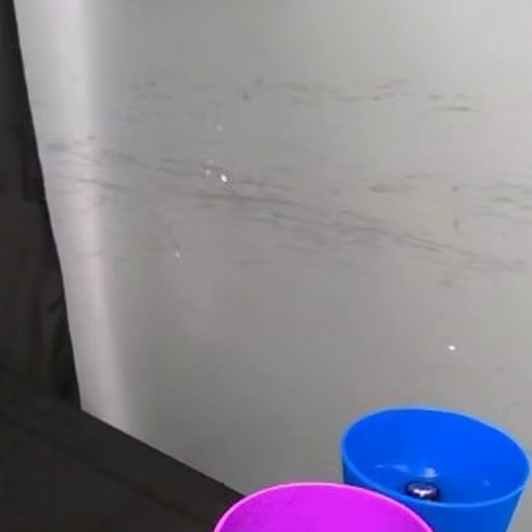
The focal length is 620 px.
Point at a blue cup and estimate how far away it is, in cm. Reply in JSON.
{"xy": [406, 452], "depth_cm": 24.3}
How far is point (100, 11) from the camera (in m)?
0.807
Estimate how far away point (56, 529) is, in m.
0.433
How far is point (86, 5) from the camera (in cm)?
81.7
